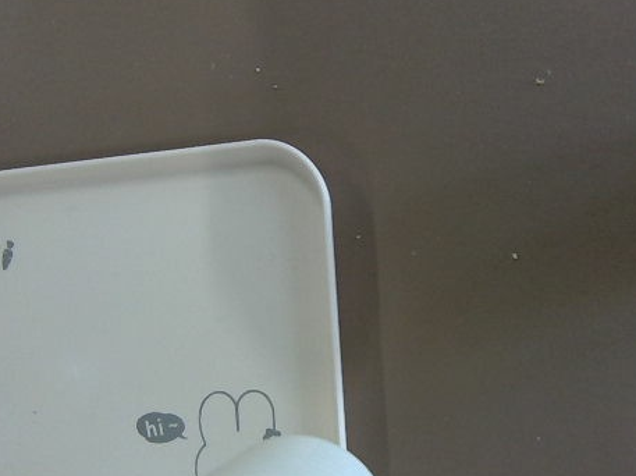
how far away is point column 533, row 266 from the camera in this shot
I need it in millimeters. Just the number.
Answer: 280
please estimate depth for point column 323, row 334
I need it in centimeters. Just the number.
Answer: 30.9
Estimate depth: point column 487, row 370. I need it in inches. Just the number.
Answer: 11.2
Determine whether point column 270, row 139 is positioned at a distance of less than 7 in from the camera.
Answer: No.
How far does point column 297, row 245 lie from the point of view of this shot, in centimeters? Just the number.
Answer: 31.4
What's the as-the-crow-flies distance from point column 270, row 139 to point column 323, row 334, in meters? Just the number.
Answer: 0.099
